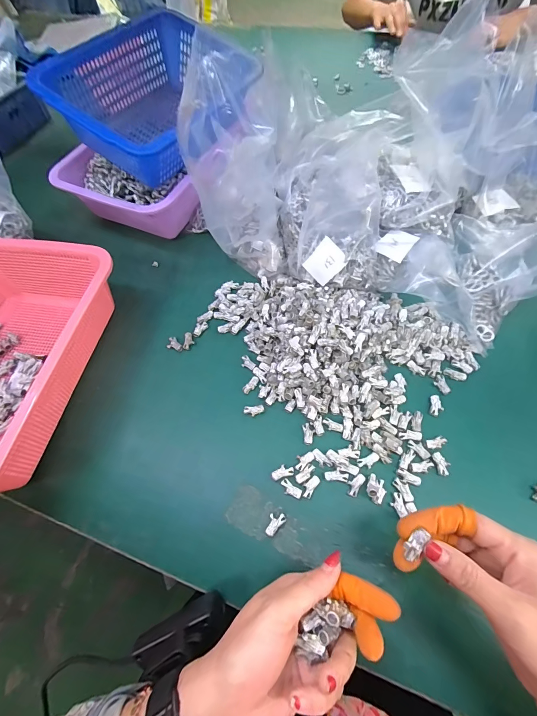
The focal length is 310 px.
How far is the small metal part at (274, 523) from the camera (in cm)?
29.2
